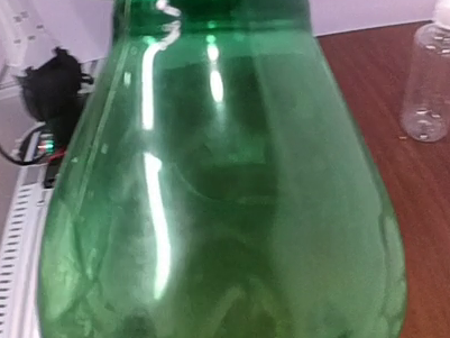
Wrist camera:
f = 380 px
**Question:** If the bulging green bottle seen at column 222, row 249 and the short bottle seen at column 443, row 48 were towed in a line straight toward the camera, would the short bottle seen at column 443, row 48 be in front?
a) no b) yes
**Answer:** a)

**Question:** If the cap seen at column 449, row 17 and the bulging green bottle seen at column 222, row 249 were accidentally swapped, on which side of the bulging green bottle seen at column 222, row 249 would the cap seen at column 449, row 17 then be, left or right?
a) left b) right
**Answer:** a)

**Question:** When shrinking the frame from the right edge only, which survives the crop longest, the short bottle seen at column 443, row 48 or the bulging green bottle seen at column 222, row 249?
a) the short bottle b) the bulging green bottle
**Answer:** b)

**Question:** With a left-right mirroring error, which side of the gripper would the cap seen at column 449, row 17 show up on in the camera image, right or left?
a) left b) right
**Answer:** a)

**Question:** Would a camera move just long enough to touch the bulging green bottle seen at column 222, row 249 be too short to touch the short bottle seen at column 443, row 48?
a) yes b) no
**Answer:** a)

